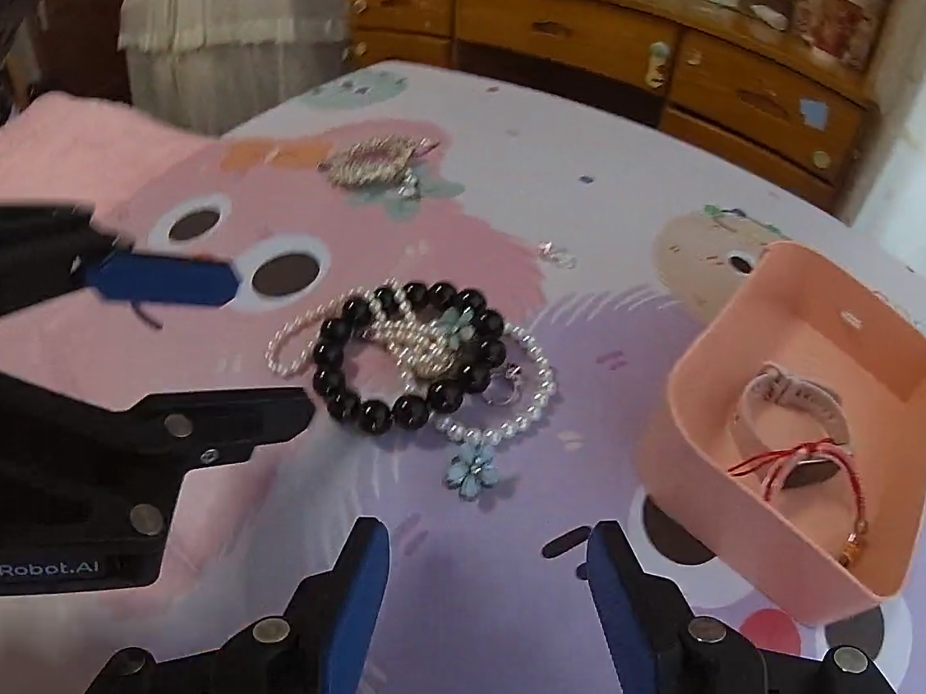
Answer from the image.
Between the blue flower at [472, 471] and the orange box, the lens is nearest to the blue flower.
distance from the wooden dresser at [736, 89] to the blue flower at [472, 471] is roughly 33.8 inches
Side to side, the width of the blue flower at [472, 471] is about 0.8 inches.
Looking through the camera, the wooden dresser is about 26.4 inches away.
